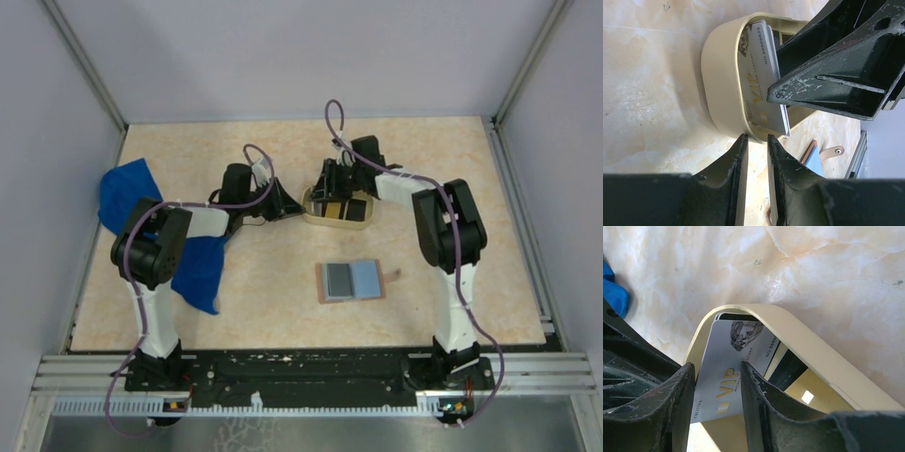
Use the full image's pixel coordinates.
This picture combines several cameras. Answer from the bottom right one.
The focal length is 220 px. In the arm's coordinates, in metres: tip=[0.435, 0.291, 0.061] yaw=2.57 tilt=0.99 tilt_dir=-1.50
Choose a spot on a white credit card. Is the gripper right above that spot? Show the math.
White credit card: pixel (727, 359)
Going straight down, the gripper lands at: (717, 366)
Gap right in the picture ≈ 0.012 m
Gap up in the picture ≈ 0.008 m
Picture right, in the arm's axes = (cos(yaw), sin(yaw)) = (cos(2.57), sin(2.57)) = (-0.841, 0.541)
Picture up, in the arm's axes = (-sin(yaw), cos(yaw)) = (-0.541, -0.841)
Move = gap right · picture right + gap up · picture up = 0.012 · (-0.841, 0.541) + 0.008 · (-0.541, -0.841) = (-0.014, 0.000) m
Target = tip + move = (0.435, 0.291) + (-0.014, 0.000) = (0.421, 0.291) m
Distance to move = √((-0.014)² + 0.000²) = 0.014 m
Lined up (within 0.02 m)? 0.014 < 0.02, so yes
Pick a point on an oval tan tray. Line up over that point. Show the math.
Oval tan tray: pixel (814, 359)
Going straight down, the gripper lands at: (717, 366)
Gap right in the picture ≈ 0.064 m
Gap up in the picture ≈ 0.016 m
Picture right, in the arm's axes = (cos(yaw), sin(yaw)) = (cos(2.57), sin(2.57)) = (-0.841, 0.541)
Picture up, in the arm's axes = (-sin(yaw), cos(yaw)) = (-0.541, -0.841)
Move = gap right · picture right + gap up · picture up = 0.064 · (-0.841, 0.541) + 0.016 · (-0.541, -0.841) = (-0.062, 0.021) m
Target = tip + move = (0.435, 0.291) + (-0.062, 0.021) = (0.373, 0.312) m
Distance to move = √((-0.062)² + 0.021²) = 0.065 m
Lined up before moving (within 0.02 m)? 0.065 ≥ 0.02, so no
